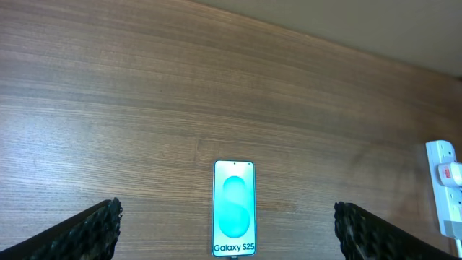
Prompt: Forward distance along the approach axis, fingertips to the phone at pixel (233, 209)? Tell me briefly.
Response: Roughly 0.208 m.

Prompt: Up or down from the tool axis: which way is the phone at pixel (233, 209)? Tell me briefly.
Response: Shift down.

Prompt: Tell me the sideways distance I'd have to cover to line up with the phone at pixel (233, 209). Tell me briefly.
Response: Should be 0.003 m right.

